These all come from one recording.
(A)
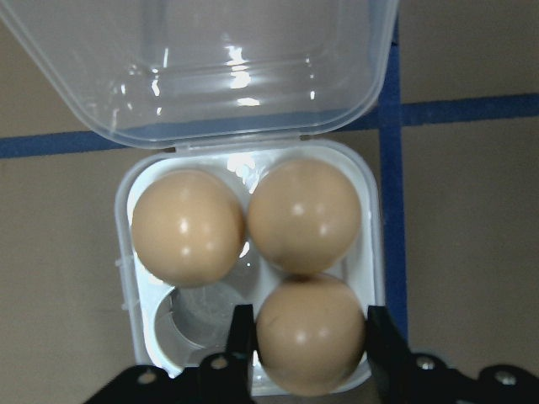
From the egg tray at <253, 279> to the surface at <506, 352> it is 5 in.
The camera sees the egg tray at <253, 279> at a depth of 7 in.
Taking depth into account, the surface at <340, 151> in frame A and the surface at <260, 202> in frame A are 2 in apart.
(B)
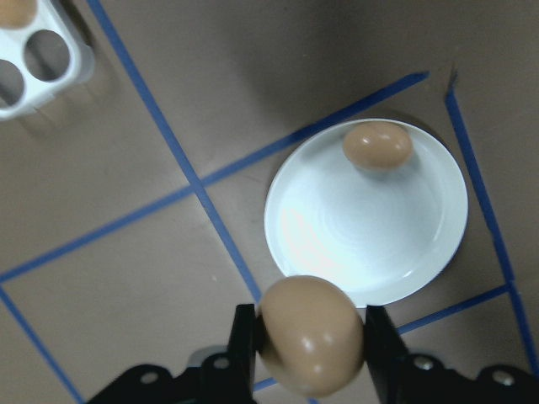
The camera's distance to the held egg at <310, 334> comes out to 5 in.
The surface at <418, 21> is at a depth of 12 in.
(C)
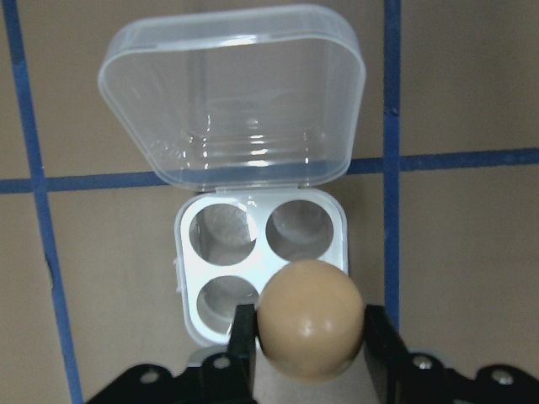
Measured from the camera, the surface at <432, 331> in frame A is 8 in away.
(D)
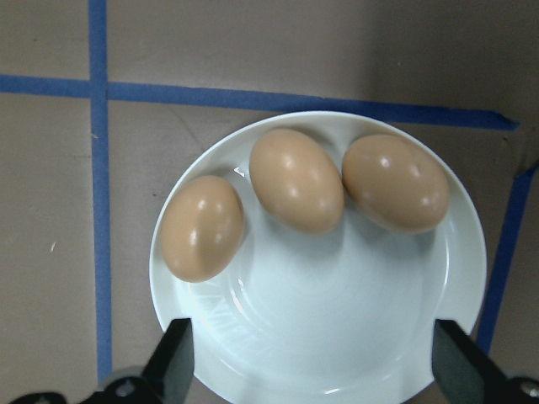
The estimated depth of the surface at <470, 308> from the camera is 9 in.
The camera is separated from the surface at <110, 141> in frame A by 7 in.
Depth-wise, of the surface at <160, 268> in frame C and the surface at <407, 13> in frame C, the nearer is the surface at <407, 13> in frame C.
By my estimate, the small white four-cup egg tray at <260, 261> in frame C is 10 in from the camera.
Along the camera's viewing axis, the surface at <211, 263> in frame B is 15 in out.
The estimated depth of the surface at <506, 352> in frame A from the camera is 7 in.
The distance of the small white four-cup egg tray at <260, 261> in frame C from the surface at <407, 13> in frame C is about 7 in.
